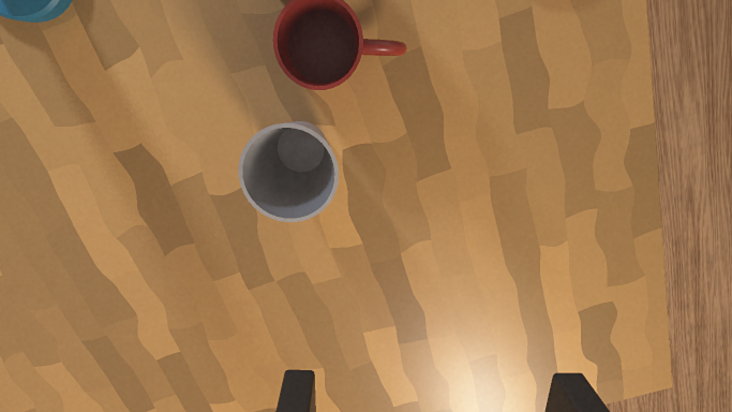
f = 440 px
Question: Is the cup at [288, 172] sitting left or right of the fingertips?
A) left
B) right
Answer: A

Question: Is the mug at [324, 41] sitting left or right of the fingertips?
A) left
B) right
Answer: A

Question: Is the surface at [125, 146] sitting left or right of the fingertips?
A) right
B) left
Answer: B

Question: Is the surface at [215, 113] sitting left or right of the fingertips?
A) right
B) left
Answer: B

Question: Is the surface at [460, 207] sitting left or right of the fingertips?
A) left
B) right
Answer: B

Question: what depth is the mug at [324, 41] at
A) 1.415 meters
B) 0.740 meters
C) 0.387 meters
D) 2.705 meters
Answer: C

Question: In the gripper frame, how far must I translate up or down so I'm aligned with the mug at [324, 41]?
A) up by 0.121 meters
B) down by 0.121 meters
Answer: A

